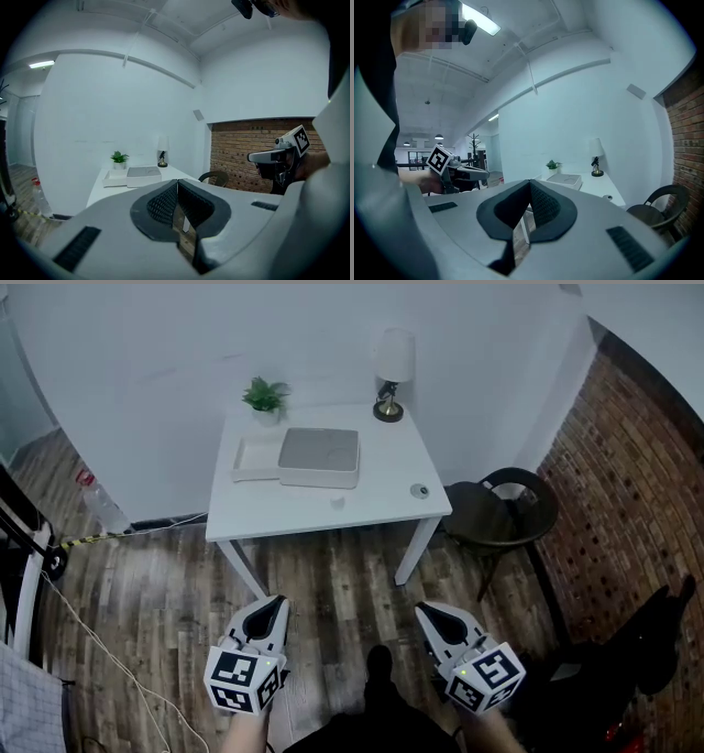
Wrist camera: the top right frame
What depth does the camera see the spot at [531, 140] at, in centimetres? 127.1 cm
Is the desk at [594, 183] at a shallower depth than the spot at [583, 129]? yes
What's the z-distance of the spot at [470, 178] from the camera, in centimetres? 20.1 cm
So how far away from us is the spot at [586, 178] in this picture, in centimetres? 68.8 cm
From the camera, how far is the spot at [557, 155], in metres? 1.031 m
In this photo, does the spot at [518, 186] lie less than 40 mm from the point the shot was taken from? no
